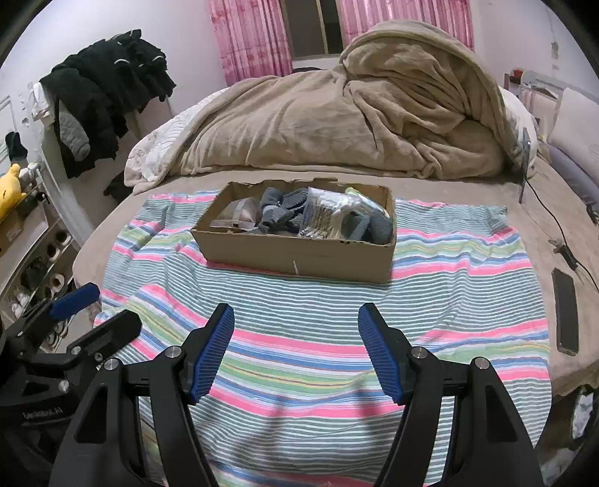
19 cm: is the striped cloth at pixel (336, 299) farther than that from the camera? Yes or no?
Yes
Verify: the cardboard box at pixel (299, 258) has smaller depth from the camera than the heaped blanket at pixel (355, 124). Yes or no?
Yes
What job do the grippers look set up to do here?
They seem to be set up to handle the small fabric items in the box, perhaps to take them out or sort them, though nothing is being held yet.
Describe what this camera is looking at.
A bed in a bedroom has a striped cloth spread over it, with an open box of small dark fabric items and clear plastic packaging on top and a beige blanket heaped behind. Dark clothes hang on the left above a rack of shoes, and pink curtains frame a window at the back. Black gripper arms with blue pads reach in from the bottom and left.
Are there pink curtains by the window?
Yes, pink patterned curtains hang on both sides of the window.
